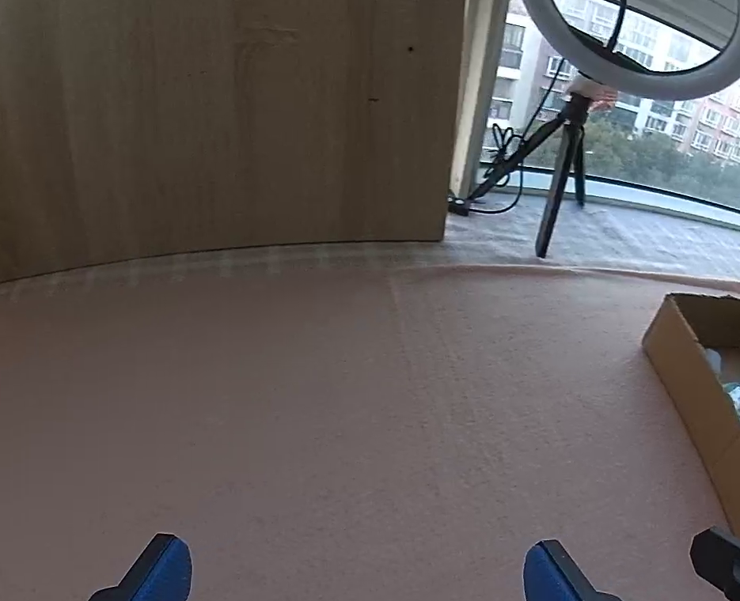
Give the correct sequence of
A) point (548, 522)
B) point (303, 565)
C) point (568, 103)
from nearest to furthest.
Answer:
point (303, 565) → point (548, 522) → point (568, 103)

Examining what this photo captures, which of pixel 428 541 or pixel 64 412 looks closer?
pixel 428 541

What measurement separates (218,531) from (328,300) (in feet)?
0.748

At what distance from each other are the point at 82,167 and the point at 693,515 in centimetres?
62.0

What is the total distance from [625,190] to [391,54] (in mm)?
473

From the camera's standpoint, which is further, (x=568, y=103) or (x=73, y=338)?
(x=568, y=103)

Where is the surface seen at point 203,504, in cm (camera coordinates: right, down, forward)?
(-10.6, 12.5, 27.3)

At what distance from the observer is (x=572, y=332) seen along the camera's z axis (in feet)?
1.409

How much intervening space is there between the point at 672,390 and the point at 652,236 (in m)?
0.338

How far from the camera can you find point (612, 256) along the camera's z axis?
55.9cm

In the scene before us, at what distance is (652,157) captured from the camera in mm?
687

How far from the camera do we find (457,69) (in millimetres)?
439

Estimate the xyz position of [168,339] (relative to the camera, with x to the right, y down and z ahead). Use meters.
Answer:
(-0.169, 0.028, 0.385)

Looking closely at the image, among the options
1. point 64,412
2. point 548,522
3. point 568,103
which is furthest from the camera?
point 568,103

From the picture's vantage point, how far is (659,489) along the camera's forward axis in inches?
11.91

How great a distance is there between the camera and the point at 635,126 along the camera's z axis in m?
0.656

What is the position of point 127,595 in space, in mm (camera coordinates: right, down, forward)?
(-47, 53, 71)

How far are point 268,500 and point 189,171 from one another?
321 millimetres

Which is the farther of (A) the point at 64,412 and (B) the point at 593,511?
(A) the point at 64,412

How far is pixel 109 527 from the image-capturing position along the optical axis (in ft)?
0.828

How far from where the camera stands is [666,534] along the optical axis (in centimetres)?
27.2

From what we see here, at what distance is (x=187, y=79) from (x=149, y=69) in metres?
0.039

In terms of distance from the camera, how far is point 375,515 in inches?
10.93
